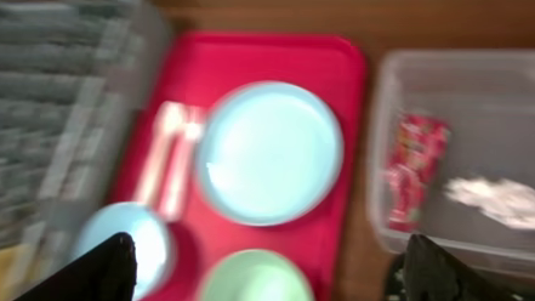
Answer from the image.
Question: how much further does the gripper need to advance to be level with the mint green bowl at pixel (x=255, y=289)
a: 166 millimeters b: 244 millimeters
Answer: b

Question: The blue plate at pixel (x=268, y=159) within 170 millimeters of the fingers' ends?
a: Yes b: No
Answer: b

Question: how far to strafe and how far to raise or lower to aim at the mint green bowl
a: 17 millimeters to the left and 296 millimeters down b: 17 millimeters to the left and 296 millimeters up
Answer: a

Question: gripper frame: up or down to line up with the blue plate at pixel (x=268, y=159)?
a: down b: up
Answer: a

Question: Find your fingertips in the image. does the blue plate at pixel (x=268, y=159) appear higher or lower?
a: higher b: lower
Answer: a

